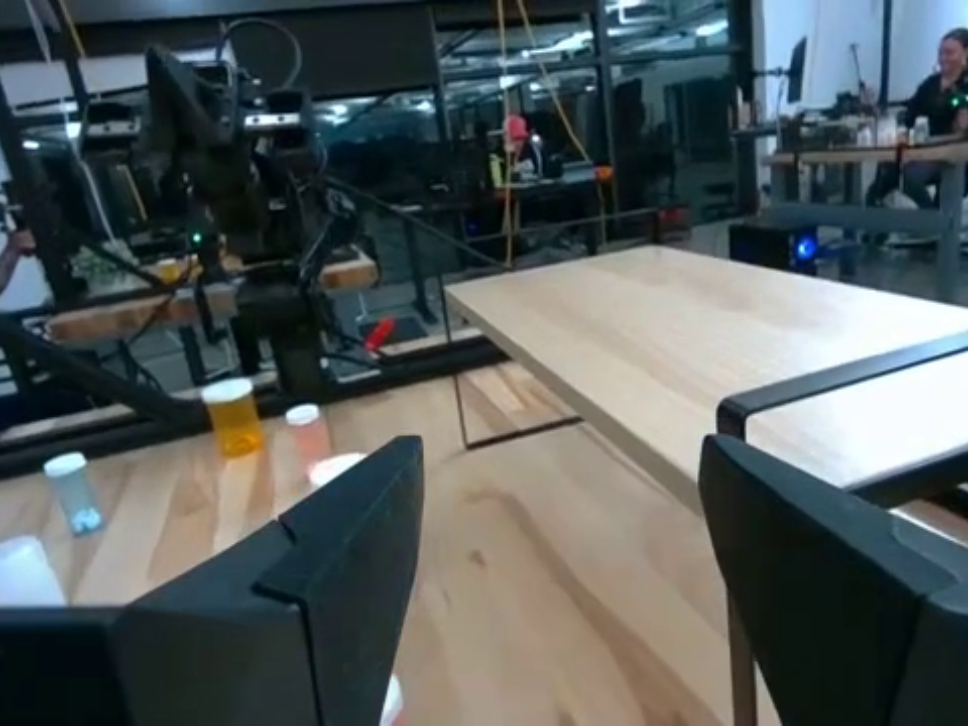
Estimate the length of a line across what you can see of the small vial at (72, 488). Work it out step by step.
True size ≈ 6.6 cm
Edges: (62, 457), (88, 533)
Size in pixels = √((88 − 62)² + (533 − 457)²) = 80 px
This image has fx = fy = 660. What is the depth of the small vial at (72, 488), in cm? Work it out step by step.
Distance from the camera = focal length × true size ÷ size in pixels = 660 × 6.6 ÷ 80 = 54.5 cm
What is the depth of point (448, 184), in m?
4.278
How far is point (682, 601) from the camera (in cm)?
36.3
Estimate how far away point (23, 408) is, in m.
1.699
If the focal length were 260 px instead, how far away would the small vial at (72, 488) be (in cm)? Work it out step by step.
Distance from the camera = focal length × true size ÷ size in pixels = 260 × 6.6 ÷ 80 = 21.4 cm
